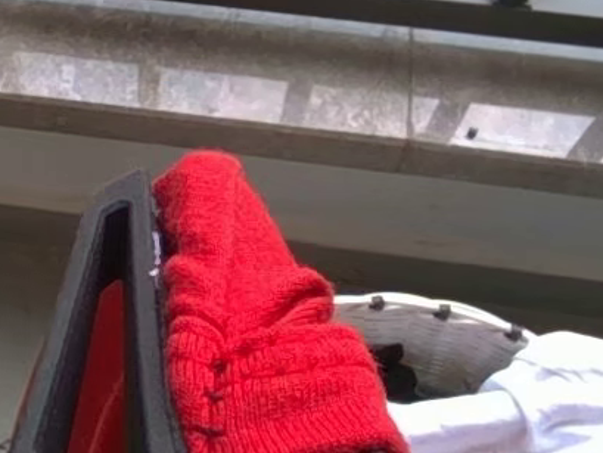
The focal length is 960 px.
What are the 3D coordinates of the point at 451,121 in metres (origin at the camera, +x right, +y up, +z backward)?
(0.105, 0.077, -0.747)

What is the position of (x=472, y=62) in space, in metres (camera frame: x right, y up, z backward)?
(0.123, 0.124, -0.773)

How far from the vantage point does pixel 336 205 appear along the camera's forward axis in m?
0.82

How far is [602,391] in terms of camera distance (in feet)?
1.88

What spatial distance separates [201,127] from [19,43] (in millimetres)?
157

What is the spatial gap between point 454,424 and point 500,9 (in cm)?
31.4

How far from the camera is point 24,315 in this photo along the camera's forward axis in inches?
36.00

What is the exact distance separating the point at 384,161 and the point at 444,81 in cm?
7.5

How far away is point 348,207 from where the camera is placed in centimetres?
81.7

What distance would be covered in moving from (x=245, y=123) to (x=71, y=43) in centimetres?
15.0

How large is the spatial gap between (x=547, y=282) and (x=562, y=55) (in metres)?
0.24

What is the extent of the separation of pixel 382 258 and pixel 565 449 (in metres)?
0.37

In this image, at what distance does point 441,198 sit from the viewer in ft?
2.62

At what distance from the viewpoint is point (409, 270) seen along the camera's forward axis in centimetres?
94.1

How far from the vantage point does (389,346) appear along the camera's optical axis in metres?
0.64

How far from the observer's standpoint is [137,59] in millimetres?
732

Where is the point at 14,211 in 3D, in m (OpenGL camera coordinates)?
(-0.272, 0.014, -0.877)

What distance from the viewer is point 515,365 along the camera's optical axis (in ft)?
1.92
